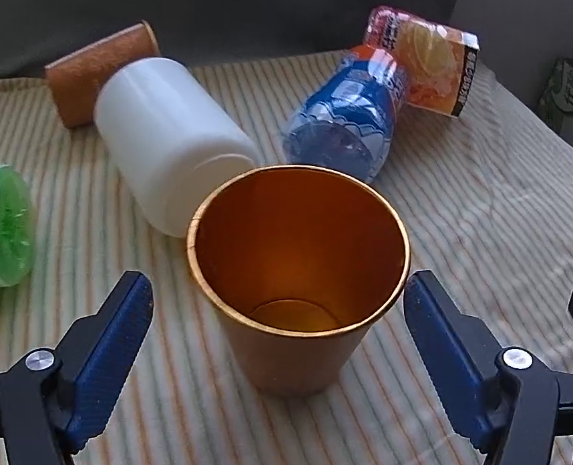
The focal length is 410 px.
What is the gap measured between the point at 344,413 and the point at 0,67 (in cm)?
44.1

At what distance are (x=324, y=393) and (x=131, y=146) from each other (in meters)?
0.157

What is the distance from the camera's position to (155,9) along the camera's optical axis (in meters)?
0.357

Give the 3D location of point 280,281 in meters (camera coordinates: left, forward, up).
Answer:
(0.003, 0.185, -0.022)

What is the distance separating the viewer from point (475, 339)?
0.277 feet

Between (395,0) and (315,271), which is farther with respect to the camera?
(395,0)

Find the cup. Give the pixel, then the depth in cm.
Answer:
(296,258), 17.5 cm

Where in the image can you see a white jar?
(172, 138)

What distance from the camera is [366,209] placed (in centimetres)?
14.9

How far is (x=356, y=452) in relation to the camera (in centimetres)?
16.4

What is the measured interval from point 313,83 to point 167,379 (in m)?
0.291

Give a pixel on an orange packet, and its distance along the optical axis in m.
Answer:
[426,65], 0.295 m

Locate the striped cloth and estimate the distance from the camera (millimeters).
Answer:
[487,204], 279 millimeters

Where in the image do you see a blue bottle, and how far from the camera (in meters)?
[347, 119], 0.227 meters

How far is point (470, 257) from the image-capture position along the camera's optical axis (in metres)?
0.244

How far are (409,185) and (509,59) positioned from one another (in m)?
0.447

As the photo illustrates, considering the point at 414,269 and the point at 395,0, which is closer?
the point at 414,269

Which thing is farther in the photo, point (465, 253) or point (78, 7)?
point (78, 7)

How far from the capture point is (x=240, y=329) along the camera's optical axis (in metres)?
0.117

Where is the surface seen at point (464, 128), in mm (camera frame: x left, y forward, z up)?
(-162, 340, 90)

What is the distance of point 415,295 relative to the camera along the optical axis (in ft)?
0.360

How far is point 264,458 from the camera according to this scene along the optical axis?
0.523 feet
